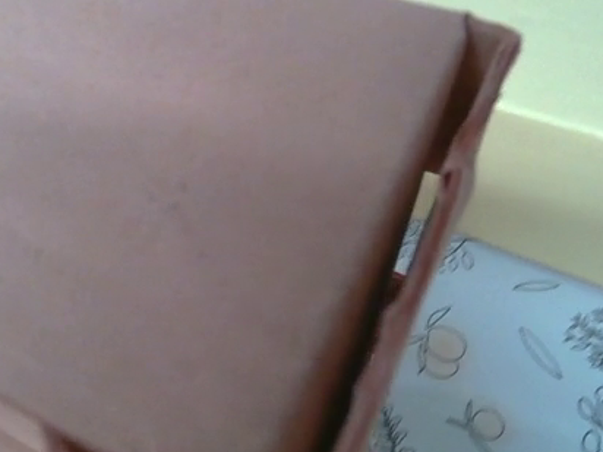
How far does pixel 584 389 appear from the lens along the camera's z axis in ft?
0.435

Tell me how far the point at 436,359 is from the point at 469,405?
1.3 cm

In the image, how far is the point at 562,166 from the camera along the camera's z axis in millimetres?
130

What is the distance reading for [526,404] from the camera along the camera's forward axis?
130mm

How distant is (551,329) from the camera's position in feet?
0.465

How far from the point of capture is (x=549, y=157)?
0.130 m

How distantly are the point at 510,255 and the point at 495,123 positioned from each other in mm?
40

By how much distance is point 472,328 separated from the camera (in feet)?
0.463

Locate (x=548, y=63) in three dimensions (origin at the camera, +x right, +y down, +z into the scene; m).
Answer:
(0.055, -0.036, 0.137)

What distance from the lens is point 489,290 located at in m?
0.148

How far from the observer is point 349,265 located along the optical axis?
0.235 ft

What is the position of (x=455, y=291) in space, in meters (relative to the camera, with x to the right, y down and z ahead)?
(0.038, 0.017, 0.147)

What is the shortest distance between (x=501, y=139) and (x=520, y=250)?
3.4 cm

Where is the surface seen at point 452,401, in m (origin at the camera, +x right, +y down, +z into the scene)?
(0.034, 0.040, 0.130)

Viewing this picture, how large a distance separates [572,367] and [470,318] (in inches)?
0.97

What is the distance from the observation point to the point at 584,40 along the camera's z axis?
0.142m
